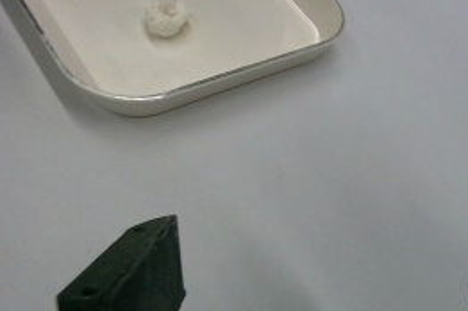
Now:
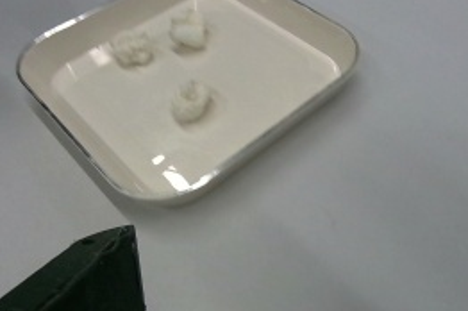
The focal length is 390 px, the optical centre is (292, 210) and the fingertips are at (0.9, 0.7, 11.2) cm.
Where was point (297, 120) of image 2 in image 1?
[269, 68]
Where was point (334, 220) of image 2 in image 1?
[281, 174]
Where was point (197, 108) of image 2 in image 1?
[172, 25]
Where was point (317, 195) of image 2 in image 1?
[270, 146]
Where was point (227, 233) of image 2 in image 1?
[173, 156]
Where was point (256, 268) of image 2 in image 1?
[194, 197]
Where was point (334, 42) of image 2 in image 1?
[322, 9]
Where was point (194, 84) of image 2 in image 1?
[175, 0]
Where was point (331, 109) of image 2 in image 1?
[303, 72]
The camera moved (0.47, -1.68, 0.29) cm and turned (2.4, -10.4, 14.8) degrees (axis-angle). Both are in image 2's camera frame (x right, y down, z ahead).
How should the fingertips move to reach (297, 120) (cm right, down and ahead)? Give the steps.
Same point in image 1: (269, 68)
Lens distortion: small
With the camera's turn undone = (269, 68) rotated by (-2.4, 10.4, -14.8) degrees = (306, 88)
Disparity in y = 88 - 120 = -32 px
Pixels from centre = 88 - 210 = -122 px
Depth = (focal length * move down - pixels from centre * move ahead) / disparity = (390 * (-1.68) - (-122) * 0.29) / (-32) = (-655.2 - (-35.38)) / (-32) = -619.82 / (-32) = 19.4 cm
Right of the camera = (x - centre x) * depth / focal length = (297 - 292) * 19.4 / 390 = 0.2 cm
Down from the camera = (y - centre y) * depth / focal length = (120 - 210) * 19.4 / 390 = -4.5 cm
From the fingertips = (right, down, depth) - fingertips = (0.2, -4.5, 19.4) - (0.9, 0.7, 11.2) = (-0.7, -5.2, 8.2) cm
Between the fingers? no
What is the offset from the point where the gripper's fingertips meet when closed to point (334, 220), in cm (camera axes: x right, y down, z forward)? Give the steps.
Same point in image 1: (281, 174)
Lens distortion: small
With the camera's turn undone = (281, 174) rotated by (-2.4, 10.4, -14.8) degrees = (345, 185)
Disparity in y = 185 - 220 = -35 px
Pixels from centre = 185 - 210 = -25 px
Depth = (focal length * move down - pixels from centre * move ahead) / disparity = (390 * (-1.68) - (-25) * 0.29) / (-35) = (-655.2 - (-7.25)) / (-35) = -647.95 / (-35) = 18.5 cm
Right of the camera = (x - centre x) * depth / focal length = (334 - 292) * 18.5 / 390 = 2.0 cm
Down from the camera = (y - centre y) * depth / focal length = (220 - 210) * 18.5 / 390 = 0.5 cm
From the fingertips = (right, down, depth) - fingertips = (2.0, 0.5, 18.5) - (0.9, 0.7, 11.2) = (1.1, -0.2, 7.3) cm
Between the fingers? no
